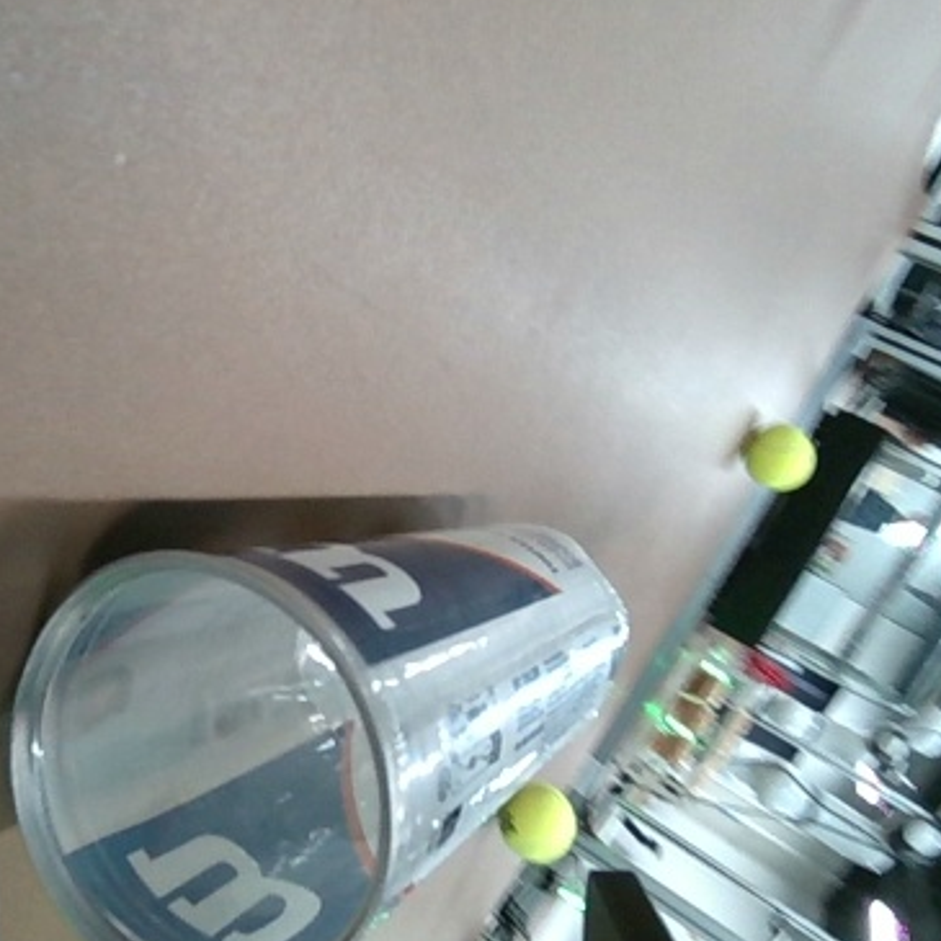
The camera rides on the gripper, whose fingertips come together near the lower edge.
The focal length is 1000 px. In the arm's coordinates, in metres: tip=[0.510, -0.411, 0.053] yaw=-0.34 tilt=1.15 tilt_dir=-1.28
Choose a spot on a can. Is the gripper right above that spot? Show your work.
Can: at (261, 736)
Where the gripper would land: (67, 748)
Gap right in the picture ≈ 0.031 m
Gap up in the picture ≈ -0.026 m
Picture right, in the arm's axes = (cos(yaw), sin(yaw)) = (cos(-0.34), sin(-0.34)) = (0.943, -0.333)
Picture up, in the arm's axes = (-sin(yaw), cos(yaw)) = (0.333, 0.943)
Move = gap right × picture right + gap up × picture up = 0.031 × (0.943, -0.333) + (-0.026) × (0.333, 0.943) = (0.021, -0.035) m
New position = tip + move = (0.510, -0.411) + (0.021, -0.035) = (0.531, -0.446) m
Length of the move = √(0.021² + (-0.035)²) = 0.041 m
Lined up (within 0.02 m)? 0.041 ≥ 0.02, so no
